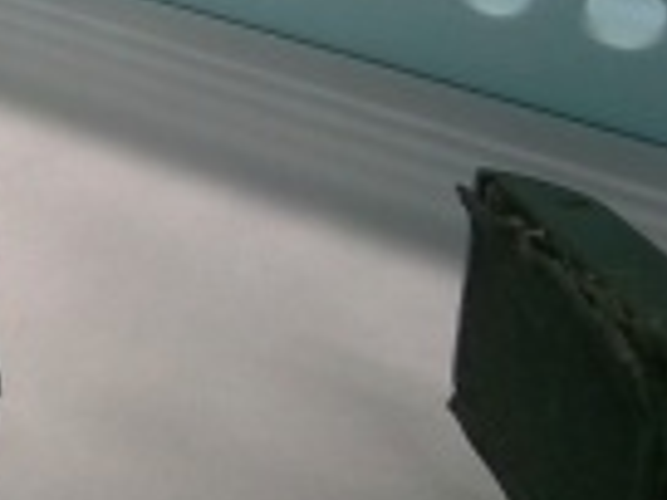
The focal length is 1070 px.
the point at column 370, row 257 distance from lens: 0.137 m
the point at column 316, row 438 or the point at column 517, row 291 nearer camera: The point at column 517, row 291
the point at column 17, row 154 depth value: 0.147 m
the point at column 492, row 286 camera range: 0.094 m
the point at column 164, row 120 depth: 0.150 m
the point at column 370, row 257–the point at column 316, row 438 distance: 0.025 m
the point at column 571, row 345 depth estimate: 0.083 m
